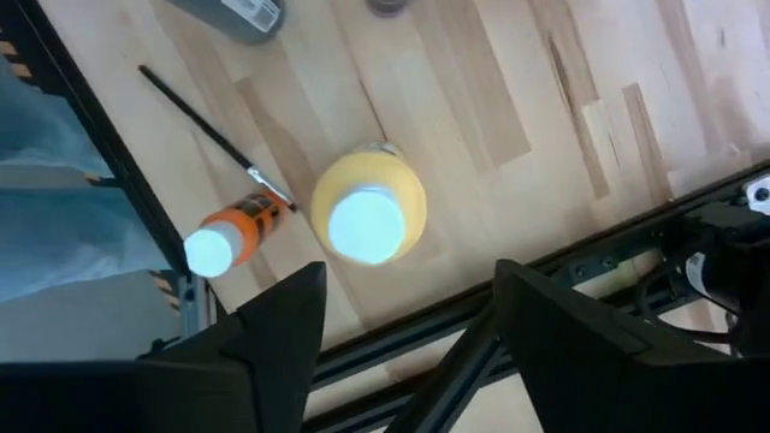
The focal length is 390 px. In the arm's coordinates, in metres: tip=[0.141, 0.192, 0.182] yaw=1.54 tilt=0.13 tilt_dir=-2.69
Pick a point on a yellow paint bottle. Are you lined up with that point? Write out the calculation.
Yellow paint bottle: at (367, 208)
Going straight down, the gripper lands at: (416, 228)
Error right in the image ≈ -0.018 m
Error up in the image ≈ 0.012 m
Image right, in the arm's axes = (cos(yaw), sin(yaw)) = (cos(1.54), sin(1.54)) = (0.031, 1.000)
Image up, in the arm's axes = (-sin(yaw), cos(yaw)) = (-1.000, 0.031)
Move = error right × image right + error up × image up = -0.018 × (0.031, 1.000) + 0.012 × (-1.000, 0.031) = (-0.013, -0.018) m
Goal = tip + move = (0.141, 0.192) + (-0.013, -0.018) = (0.128, 0.174) m
Length of the move = √((-0.013)² + (-0.018)²) = 0.022 m
Lined up (within 0.02 m)? 0.022 ≥ 0.02, so no
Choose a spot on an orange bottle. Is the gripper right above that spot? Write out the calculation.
Orange bottle: at (220, 245)
Going straight down, the gripper lands at: (416, 228)
Error right in the image ≈ -0.103 m
Error up in the image ≈ -0.024 m
Image right, in the arm's axes = (cos(yaw), sin(yaw)) = (cos(1.54), sin(1.54)) = (0.031, 1.000)
Image up, in the arm's axes = (-sin(yaw), cos(yaw)) = (-1.000, 0.031)
Move = error right × image right + error up × image up = -0.103 × (0.031, 1.000) + (-0.024) × (-1.000, 0.031) = (0.021, -0.104) m
Goal = tip + move = (0.141, 0.192) + (0.021, -0.104) = (0.162, 0.088) m
Length of the move = √(0.021² + (-0.104)²) = 0.106 m
Lined up (within 0.02 m)? 0.106 ≥ 0.02, so no
